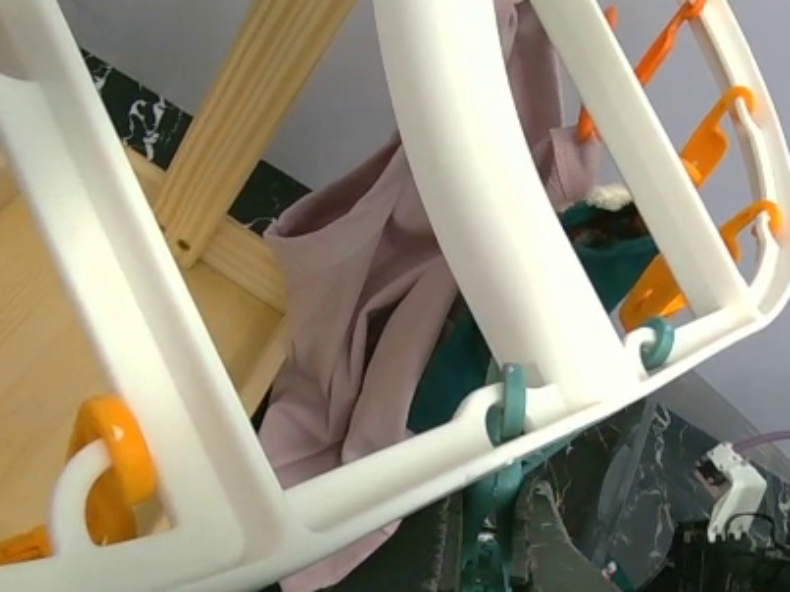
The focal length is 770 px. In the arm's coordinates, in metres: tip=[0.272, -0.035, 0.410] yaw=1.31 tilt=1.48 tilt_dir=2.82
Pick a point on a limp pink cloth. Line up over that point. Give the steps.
Limp pink cloth: at (371, 287)
Spot straight below the gripper: (493, 502)
Error right in the image ~ 0.061 m (measured parallel to the ground, though from here the point appears left of the landing spot)
Error up in the image ~ 0.261 m
Image right, in the arm's axes = (cos(yaw), sin(yaw)) = (cos(1.31), sin(1.31)) = (0.258, 0.966)
Image up, in the arm's axes = (-sin(yaw), cos(yaw)) = (-0.966, 0.258)
Move = error right * image right + error up * image up = 0.061 * (0.258, 0.966) + 0.261 * (-0.966, 0.258) = (-0.236, 0.126) m
New position = tip + move = (0.272, -0.035) + (-0.236, 0.126) = (0.036, 0.091) m
Length of the move = sqrt((-0.236)**2 + 0.126**2) = 0.268 m
Lined up to begin with (within 0.02 m)? 0.268 >= 0.02, so no
